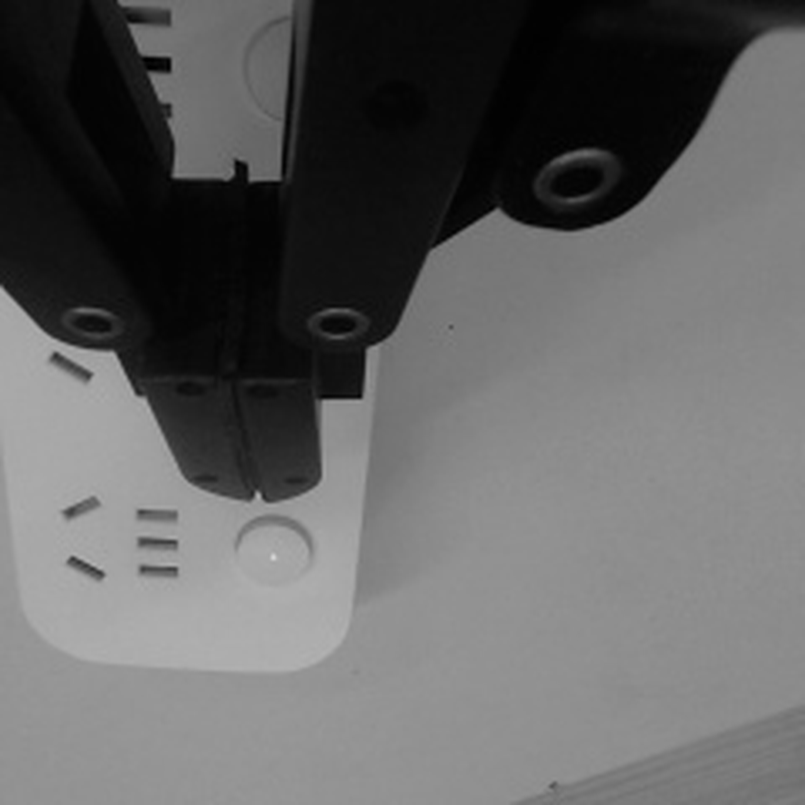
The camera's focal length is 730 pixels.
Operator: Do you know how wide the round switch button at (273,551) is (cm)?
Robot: 1.4 centimeters.
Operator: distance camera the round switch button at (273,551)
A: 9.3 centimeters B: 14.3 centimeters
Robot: B
